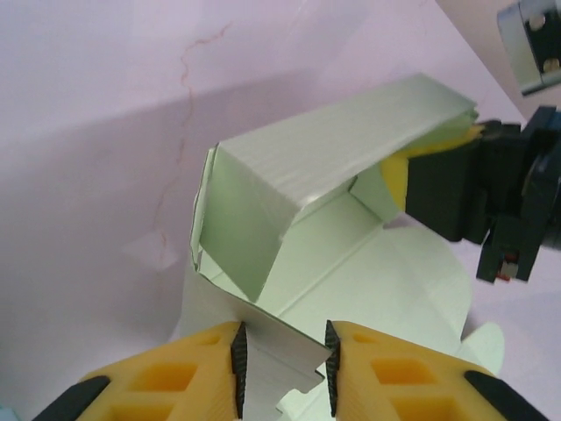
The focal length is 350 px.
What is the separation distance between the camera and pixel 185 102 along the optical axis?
230 mm

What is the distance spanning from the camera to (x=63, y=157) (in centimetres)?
17.9

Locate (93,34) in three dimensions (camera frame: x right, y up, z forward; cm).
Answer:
(-11.9, 11.1, 21.7)

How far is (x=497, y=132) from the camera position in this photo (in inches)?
7.32

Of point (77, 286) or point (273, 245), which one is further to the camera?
point (77, 286)

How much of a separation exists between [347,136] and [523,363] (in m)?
0.28

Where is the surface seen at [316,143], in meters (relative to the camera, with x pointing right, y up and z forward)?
(0.012, 0.023, 0.121)

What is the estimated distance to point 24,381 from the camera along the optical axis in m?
0.14

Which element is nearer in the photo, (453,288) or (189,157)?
(189,157)

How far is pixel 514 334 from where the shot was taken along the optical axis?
0.29m

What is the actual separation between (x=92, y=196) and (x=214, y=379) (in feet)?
0.49

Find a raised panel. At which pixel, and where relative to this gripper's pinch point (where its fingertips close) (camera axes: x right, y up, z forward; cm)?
(342, 150), offset (2.0, 5.6, 2.8)

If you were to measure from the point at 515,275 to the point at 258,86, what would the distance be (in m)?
0.21

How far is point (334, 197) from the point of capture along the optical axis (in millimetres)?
256

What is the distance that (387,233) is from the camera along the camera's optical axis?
26.7cm

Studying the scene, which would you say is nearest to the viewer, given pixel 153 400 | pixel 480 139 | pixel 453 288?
pixel 153 400

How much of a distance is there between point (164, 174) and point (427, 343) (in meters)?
0.21

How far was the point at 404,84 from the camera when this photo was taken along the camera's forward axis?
183 mm
